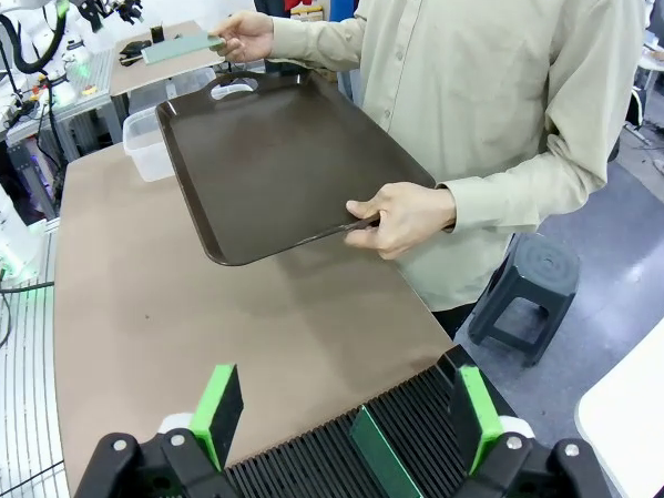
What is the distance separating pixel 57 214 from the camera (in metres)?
1.948

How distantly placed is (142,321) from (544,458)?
2.032 ft

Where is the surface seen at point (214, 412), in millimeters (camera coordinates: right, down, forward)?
(-35, 48, 106)

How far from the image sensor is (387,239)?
1.432 feet

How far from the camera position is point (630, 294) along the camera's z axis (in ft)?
5.398

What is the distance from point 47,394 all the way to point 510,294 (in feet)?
4.667

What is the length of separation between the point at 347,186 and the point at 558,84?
31.7cm

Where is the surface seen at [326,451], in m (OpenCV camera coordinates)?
(-0.008, 0.244, 0.433)

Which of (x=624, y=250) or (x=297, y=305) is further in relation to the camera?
(x=624, y=250)

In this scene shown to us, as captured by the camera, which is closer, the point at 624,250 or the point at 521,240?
the point at 521,240

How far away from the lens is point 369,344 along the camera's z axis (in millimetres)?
558

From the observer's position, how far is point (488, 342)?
151.0 cm

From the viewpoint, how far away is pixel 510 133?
48.5 cm

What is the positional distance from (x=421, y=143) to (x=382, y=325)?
0.279 metres

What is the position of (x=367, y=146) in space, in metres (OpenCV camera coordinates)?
(0.055, -0.159, 0.602)

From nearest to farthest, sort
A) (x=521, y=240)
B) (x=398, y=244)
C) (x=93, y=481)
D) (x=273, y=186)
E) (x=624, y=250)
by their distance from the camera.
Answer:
(x=93, y=481)
(x=398, y=244)
(x=273, y=186)
(x=521, y=240)
(x=624, y=250)

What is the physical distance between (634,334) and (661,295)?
0.415 m

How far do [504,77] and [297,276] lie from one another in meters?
0.434

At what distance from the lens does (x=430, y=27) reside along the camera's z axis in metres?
0.469

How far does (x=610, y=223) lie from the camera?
2016 millimetres

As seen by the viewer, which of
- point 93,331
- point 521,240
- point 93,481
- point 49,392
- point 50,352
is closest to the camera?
point 93,481

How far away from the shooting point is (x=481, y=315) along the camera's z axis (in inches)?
57.00

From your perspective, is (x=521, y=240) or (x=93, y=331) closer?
(x=93, y=331)
